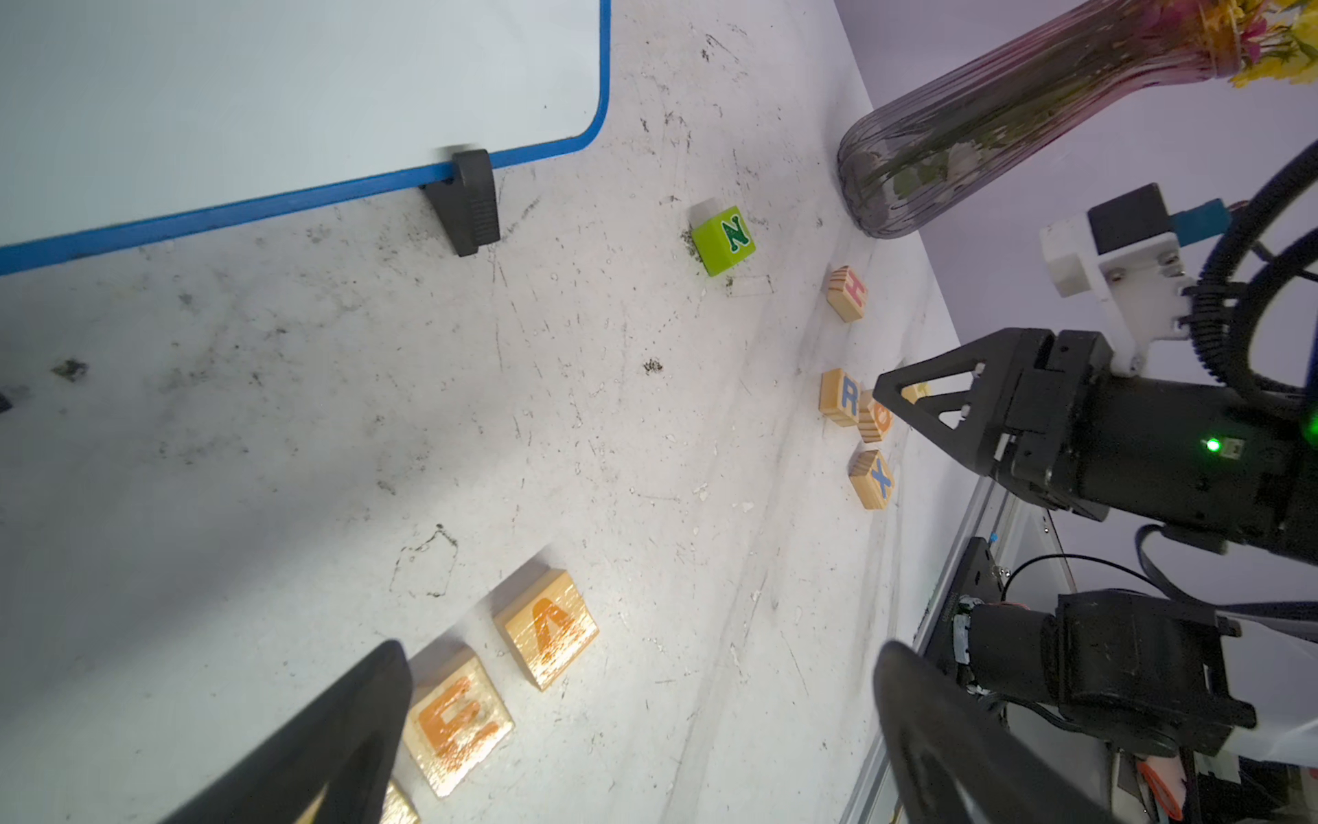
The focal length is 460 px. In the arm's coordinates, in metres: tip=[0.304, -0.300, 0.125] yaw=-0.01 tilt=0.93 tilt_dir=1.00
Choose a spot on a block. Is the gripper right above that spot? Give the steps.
Block: pixel (546, 625)
Where the gripper would land: (487, 610)
Gap right in the image ≈ 0.019 m
Gap up in the image ≈ -0.005 m
Image right, in the arm's axes = (cos(yaw), sin(yaw)) = (cos(-0.01), sin(-0.01)) = (1.000, -0.010)
Image up, in the arm's axes = (-sin(yaw), cos(yaw)) = (0.010, 1.000)
Move = gap right * image right + gap up * image up = 0.019 * (1.000, -0.010) + (-0.005) * (0.010, 1.000) = (0.019, -0.005) m
Target = tip + move = (0.304, -0.300) + (0.019, -0.005) = (0.323, -0.305) m
Length of the move = sqrt(0.019^2 + (-0.005)^2) = 0.01965 m
Lined up (within 0.02 m)? 0.01965 < 0.02, so yes
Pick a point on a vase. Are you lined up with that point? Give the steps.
Vase: pixel (954, 132)
Where the gripper would land: (487, 610)
Gap right in the image ≈ 0.294 m
Gap up in the image ≈ 0.305 m
Image right, in the arm's axes = (cos(yaw), sin(yaw)) = (cos(-0.01), sin(-0.01)) = (1.000, -0.010)
Image up, in the arm's axes = (-sin(yaw), cos(yaw)) = (0.010, 1.000)
Move = gap right * image right + gap up * image up = 0.294 * (1.000, -0.010) + 0.305 * (0.010, 1.000) = (0.297, 0.302) m
Target = tip + move = (0.304, -0.300) + (0.297, 0.302) = (0.601, 0.002) m
Length of the move = sqrt(0.297^2 + 0.302^2) = 0.424 m
Lined up (within 0.02 m)? 0.424 >= 0.02, so no
